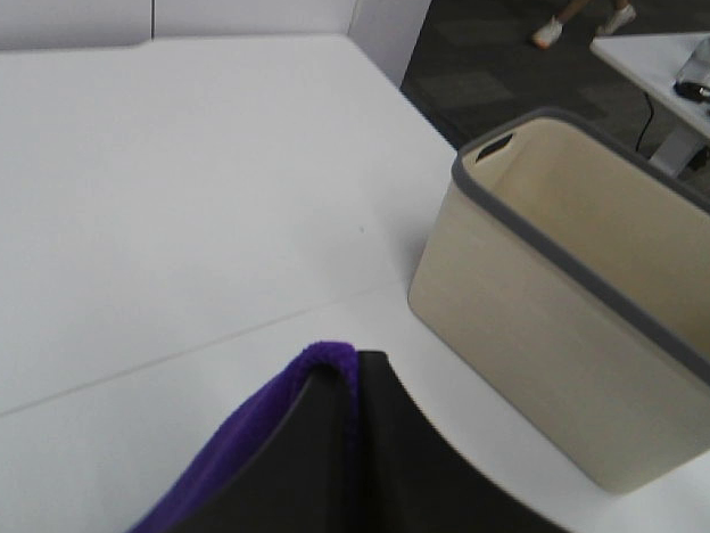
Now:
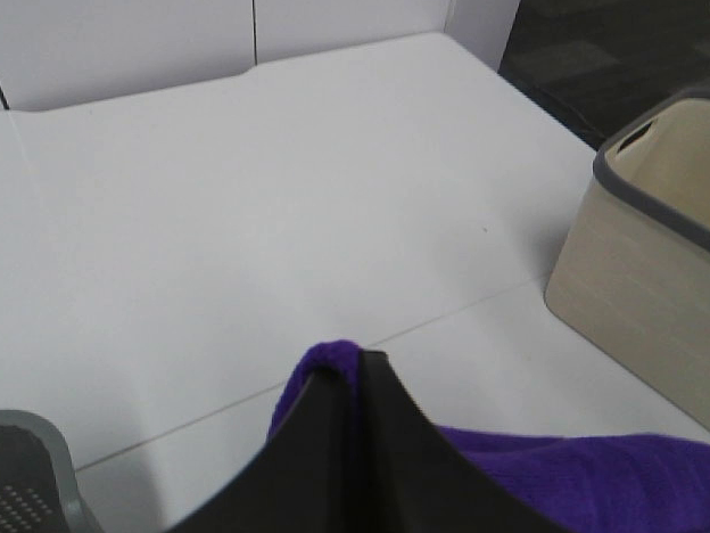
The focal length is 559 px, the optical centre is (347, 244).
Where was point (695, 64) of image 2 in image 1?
[580, 106]
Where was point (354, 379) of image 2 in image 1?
on the gripper
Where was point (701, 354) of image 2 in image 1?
[535, 352]
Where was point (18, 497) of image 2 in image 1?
out of view
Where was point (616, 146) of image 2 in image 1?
[475, 152]
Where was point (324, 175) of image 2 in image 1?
[206, 161]
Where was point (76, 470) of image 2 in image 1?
out of view
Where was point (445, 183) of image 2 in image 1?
[328, 181]
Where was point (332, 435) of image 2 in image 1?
on the gripper
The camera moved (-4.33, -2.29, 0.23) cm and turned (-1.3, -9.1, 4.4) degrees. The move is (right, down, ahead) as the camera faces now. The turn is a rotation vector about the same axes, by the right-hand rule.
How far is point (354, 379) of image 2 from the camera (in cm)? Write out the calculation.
In image 1: it moves with the camera, so can't triangulate
Estimated depth: about 10.3 cm
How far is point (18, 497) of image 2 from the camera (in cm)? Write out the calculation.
In image 1: out of view, so can't triangulate
Estimated depth: about 38.5 cm
